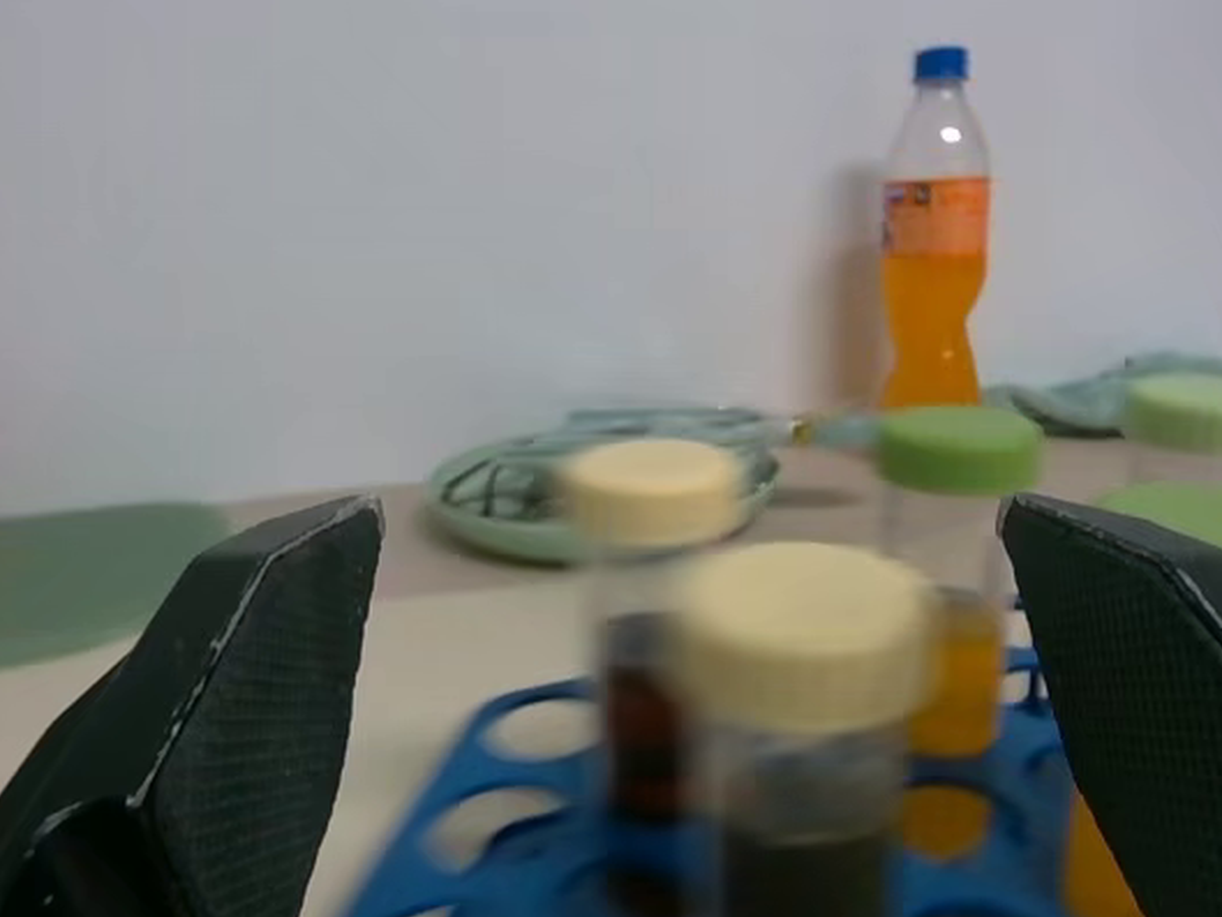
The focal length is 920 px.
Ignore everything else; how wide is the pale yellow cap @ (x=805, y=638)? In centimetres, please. 3.3
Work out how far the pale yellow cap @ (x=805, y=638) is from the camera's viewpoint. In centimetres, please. 11.8
